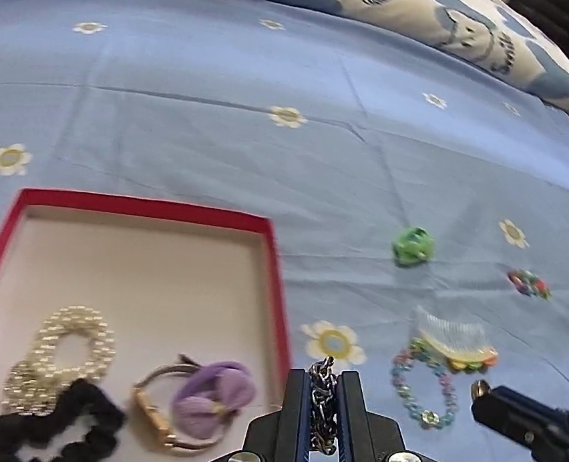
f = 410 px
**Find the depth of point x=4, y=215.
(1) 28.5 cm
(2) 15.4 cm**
(1)

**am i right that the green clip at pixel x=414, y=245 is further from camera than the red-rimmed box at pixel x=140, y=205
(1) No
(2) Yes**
(2)

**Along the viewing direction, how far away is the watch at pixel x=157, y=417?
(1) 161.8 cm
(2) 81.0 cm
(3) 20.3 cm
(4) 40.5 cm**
(3)

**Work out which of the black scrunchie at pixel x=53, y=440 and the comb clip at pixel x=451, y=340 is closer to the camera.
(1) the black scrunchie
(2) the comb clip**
(1)

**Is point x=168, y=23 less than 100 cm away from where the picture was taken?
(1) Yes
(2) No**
(1)

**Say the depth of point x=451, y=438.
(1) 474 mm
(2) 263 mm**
(2)

